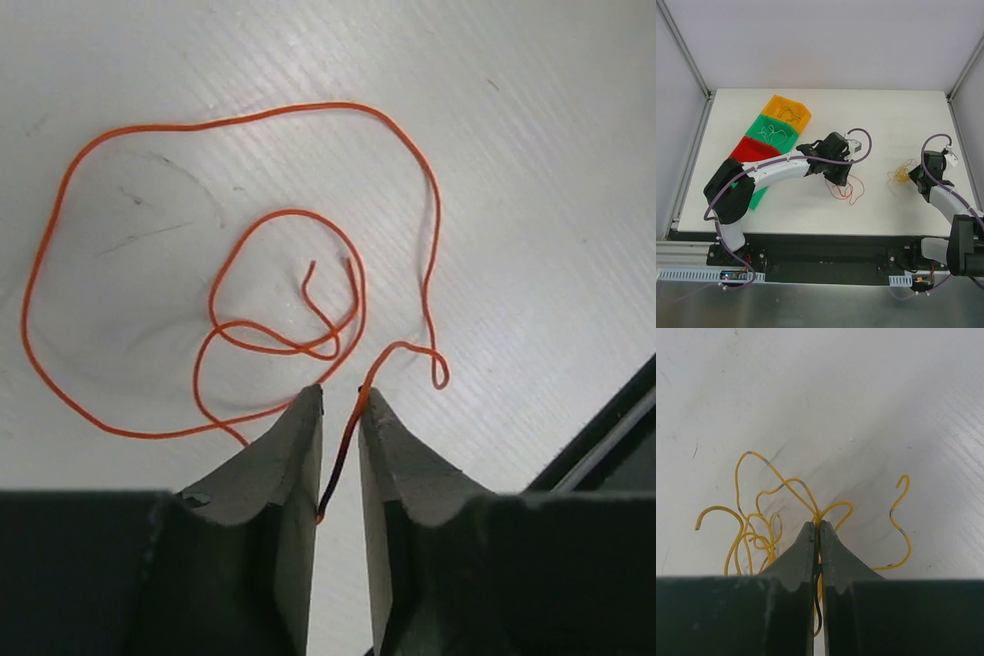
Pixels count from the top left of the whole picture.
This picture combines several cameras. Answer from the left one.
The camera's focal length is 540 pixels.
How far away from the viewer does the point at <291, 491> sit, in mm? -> It's roughly 78 mm from the lens.
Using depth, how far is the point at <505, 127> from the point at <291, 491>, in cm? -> ~18.6 cm
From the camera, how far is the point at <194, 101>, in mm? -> Approximately 178 mm.
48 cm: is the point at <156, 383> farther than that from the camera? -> no
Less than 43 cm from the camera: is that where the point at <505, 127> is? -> yes
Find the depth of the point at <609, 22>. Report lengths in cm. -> Its depth is about 21.1 cm.
